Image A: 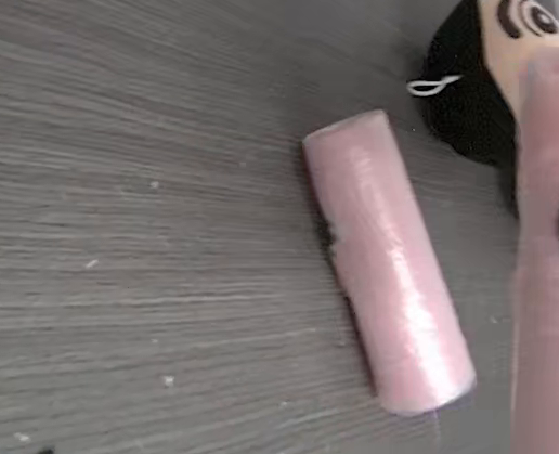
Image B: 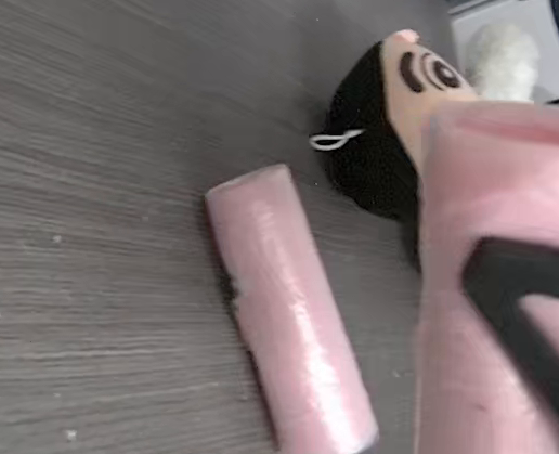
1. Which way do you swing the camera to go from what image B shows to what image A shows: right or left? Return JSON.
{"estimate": "left"}
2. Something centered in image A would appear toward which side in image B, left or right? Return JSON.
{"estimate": "left"}
